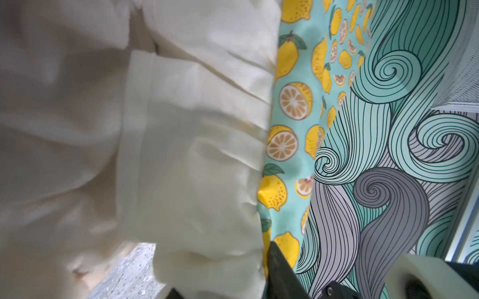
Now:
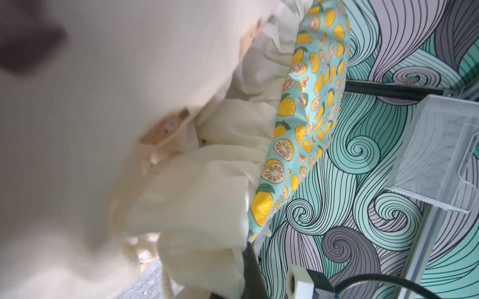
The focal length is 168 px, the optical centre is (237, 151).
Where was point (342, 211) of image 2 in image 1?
[375, 150]
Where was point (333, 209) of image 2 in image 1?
[363, 151]
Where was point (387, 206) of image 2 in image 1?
[435, 132]
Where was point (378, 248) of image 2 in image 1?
[425, 183]
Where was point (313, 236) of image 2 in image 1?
[342, 185]
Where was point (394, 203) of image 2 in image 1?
[444, 127]
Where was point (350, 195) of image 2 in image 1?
[384, 130]
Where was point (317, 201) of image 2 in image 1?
[343, 146]
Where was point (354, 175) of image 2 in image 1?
[387, 104]
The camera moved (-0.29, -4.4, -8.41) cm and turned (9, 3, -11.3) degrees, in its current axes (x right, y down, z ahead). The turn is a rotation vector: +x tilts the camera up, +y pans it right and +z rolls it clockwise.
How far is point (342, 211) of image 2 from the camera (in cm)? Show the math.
Match in image 1: (375, 150)
Lens distortion: small
Corrected for the turn = (375, 150) rotated by (-9, -3, 11.3) degrees = (359, 202)
Parallax in x = 359 - 342 = 17 px
Pixels from centre = 359 - 237 = 122 px
Depth = (focal length * move right - pixels from centre * move ahead) / parallax = (168 * (-0.29) - 122 * (-8.41)) / 17 = (-48.72 - (-1026.02)) / 17 = 977.3 / 17 = 57.5 cm
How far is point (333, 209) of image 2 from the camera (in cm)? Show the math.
Match in image 1: (363, 151)
Lens distortion: small
Corrected for the turn = (363, 151) rotated by (-9, -3, 11.3) degrees = (348, 201)
Parallax in x = 348 - 333 = 15 px
Pixels from centre = 348 - 237 = 111 px
Depth = (focal length * move right - pixels from centre * move ahead) / parallax = (168 * (-0.29) - 111 * (-8.41)) / 15 = (-48.72 - (-933.51)) / 15 = 884.79 / 15 = 59.0 cm
